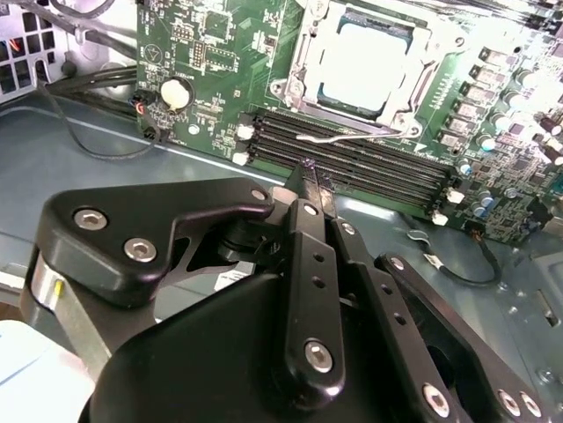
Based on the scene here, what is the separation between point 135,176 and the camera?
8.97 inches

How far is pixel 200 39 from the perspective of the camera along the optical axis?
219 millimetres

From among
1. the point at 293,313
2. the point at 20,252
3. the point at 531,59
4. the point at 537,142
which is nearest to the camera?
the point at 293,313

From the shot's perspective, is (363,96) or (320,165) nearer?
(363,96)

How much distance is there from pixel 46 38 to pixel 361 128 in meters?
0.22

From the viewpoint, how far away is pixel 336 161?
0.818 ft

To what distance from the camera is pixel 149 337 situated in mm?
60

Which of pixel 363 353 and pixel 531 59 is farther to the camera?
pixel 531 59

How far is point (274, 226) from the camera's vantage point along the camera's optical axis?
0.363 ft

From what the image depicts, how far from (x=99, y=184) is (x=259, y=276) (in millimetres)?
168

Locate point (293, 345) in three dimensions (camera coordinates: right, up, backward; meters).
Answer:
(0.002, -0.024, -0.062)

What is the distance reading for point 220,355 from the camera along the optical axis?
2.45 inches

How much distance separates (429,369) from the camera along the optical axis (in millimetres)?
71

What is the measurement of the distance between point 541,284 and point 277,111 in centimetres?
19.3

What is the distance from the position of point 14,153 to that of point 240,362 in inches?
9.12

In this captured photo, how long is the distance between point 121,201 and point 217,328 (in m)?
0.04

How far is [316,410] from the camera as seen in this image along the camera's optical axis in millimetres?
60

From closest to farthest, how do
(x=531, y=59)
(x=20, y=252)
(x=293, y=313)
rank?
(x=293, y=313) < (x=20, y=252) < (x=531, y=59)

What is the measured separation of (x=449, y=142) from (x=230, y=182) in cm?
17.1

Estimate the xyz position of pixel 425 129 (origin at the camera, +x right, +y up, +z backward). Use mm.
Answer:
(95, 53, -227)

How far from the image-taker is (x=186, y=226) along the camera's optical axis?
88mm

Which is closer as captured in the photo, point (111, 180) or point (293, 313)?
point (293, 313)

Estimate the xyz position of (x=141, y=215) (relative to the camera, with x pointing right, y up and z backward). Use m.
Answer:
(-0.032, -0.001, -0.080)
